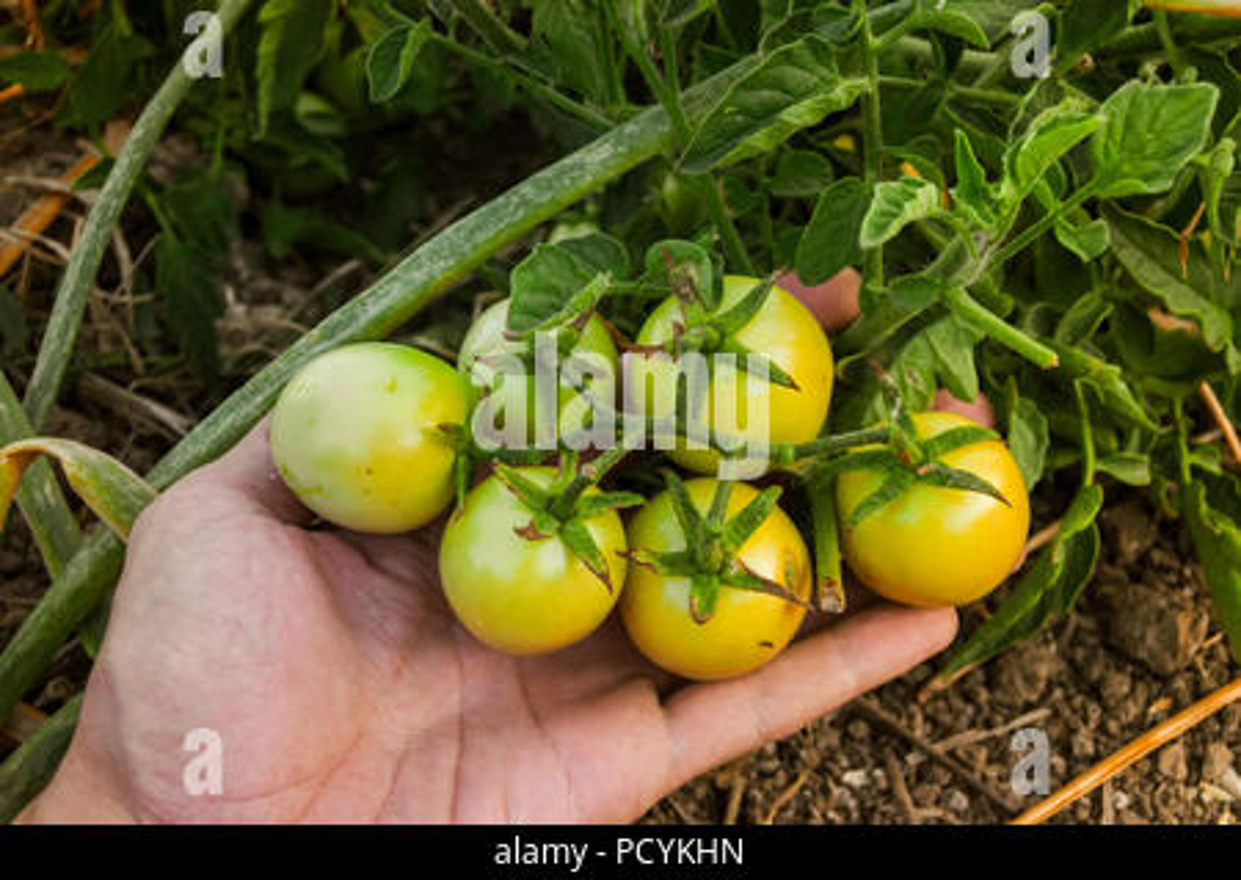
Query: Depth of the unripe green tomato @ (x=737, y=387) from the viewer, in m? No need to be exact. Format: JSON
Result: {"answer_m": 0.36}
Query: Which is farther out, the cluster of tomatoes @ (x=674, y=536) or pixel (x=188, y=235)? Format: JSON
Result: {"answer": "pixel (x=188, y=235)"}
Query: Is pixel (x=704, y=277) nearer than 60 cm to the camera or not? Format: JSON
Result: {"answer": true}
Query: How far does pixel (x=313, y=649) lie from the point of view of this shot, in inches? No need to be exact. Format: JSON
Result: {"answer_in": 15}
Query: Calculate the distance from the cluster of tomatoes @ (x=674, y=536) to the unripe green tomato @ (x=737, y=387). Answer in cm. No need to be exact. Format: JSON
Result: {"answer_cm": 3}
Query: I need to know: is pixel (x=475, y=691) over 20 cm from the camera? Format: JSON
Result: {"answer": true}
